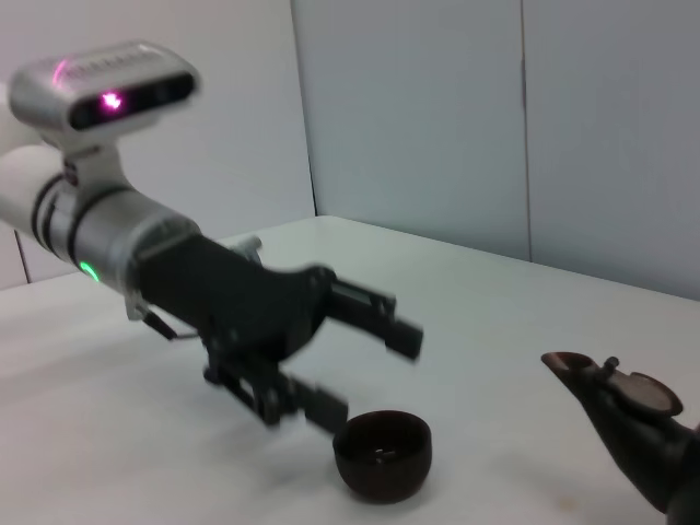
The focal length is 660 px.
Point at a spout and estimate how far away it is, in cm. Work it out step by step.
Location: (645, 442)
Edge pixels: (600, 436), (666, 389)
Size in the image = sqrt((666 - 600)**2 + (436 - 389)**2) = 81 px
Actual size ~ 3.0 cm
Depth = focal length * actual size / size in the image = 660 * 3.0 / 81 = 24.4 cm
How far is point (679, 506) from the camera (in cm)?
22.5
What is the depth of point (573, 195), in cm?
63.9
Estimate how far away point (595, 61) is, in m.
0.58
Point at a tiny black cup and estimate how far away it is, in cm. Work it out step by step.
Location: (383, 448)
Edge pixels: (336, 457), (431, 457)
Size in the image = 431 - 336 = 95 px
Actual size ~ 4.8 cm
Depth = focal length * actual size / size in the image = 660 * 4.8 / 95 = 33.3 cm
